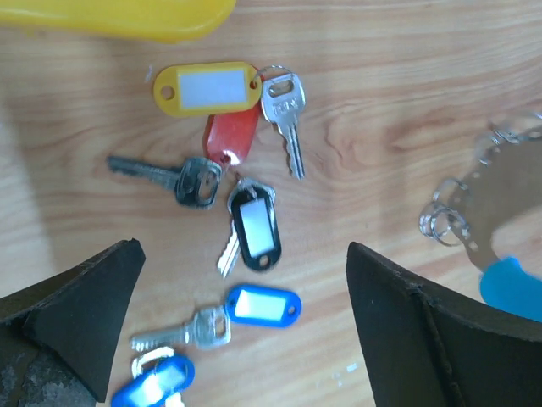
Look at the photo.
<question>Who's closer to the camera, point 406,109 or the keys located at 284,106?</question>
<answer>the keys located at 284,106</answer>
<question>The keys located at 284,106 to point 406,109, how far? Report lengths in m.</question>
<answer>~0.080 m</answer>
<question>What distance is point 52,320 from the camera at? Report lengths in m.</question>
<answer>~0.078 m</answer>
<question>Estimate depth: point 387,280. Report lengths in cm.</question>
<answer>~11.1 cm</answer>
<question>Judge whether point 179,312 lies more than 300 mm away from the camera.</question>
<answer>no</answer>
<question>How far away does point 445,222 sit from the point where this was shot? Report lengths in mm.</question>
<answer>~250 mm</answer>
